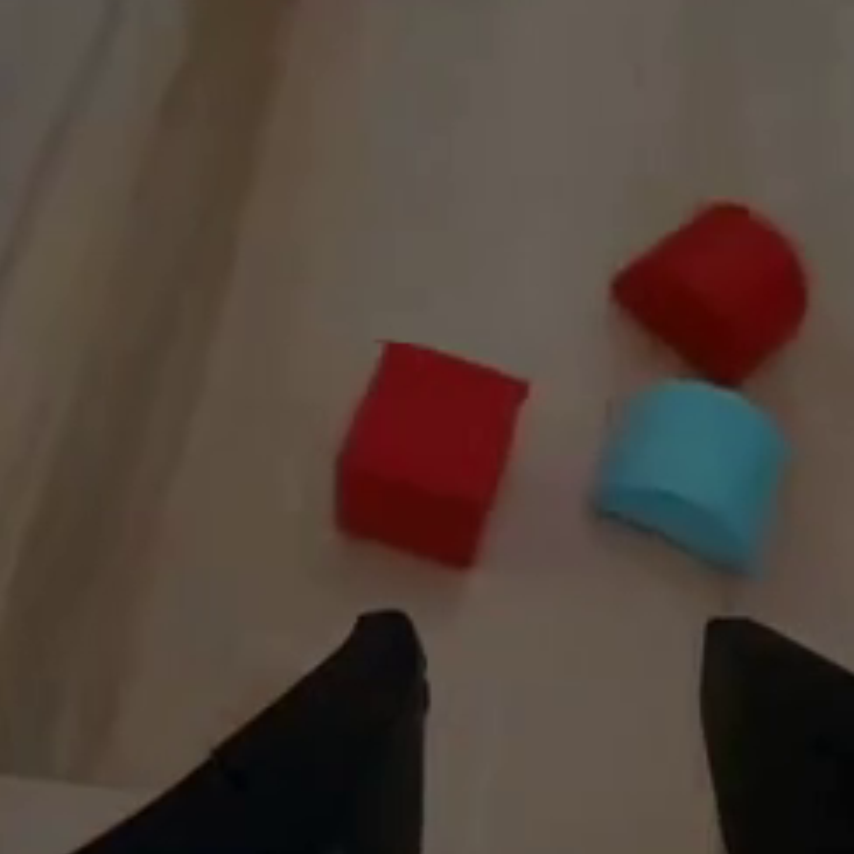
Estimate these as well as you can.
If we keep only the pixel columns to the right of the light blue block at pixel <691, 470>'s center, is the red cube at pixel <425, 453>'s center kept?
Answer:
No
Sweeping your eyes across the image from left to right, which do you reach first, the red cube at pixel <425, 453> or the light blue block at pixel <691, 470>?
Answer:
The red cube
After turning the picture upside down, would the red block at pixel <712, 285> end up nearer the bottom edge than the red cube at pixel <425, 453>?
Answer:
Yes
Which vertical line of a 3x3 composition grid lies closer to the red block at pixel <712, 285>: right or left?
Answer:
Right
